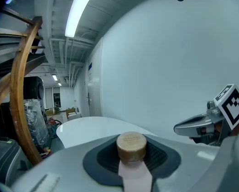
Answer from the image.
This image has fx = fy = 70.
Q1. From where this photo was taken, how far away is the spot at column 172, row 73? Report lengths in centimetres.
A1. In this image, the depth of the spot at column 172, row 73 is roughly 33.1 cm.

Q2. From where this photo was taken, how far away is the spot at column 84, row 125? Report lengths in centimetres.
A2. In this image, the depth of the spot at column 84, row 125 is roughly 62.2 cm.

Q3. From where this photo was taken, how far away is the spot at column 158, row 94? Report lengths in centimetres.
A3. In this image, the depth of the spot at column 158, row 94 is roughly 40.7 cm.

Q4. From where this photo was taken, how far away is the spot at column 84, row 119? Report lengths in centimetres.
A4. In this image, the depth of the spot at column 84, row 119 is roughly 79.2 cm.

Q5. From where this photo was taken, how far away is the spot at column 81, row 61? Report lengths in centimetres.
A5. In this image, the depth of the spot at column 81, row 61 is roughly 208.8 cm.

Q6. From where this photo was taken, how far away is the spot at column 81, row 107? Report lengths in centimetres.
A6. In this image, the depth of the spot at column 81, row 107 is roughly 273.4 cm.

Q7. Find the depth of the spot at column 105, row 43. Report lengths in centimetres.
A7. The spot at column 105, row 43 sits 95.3 cm from the camera.

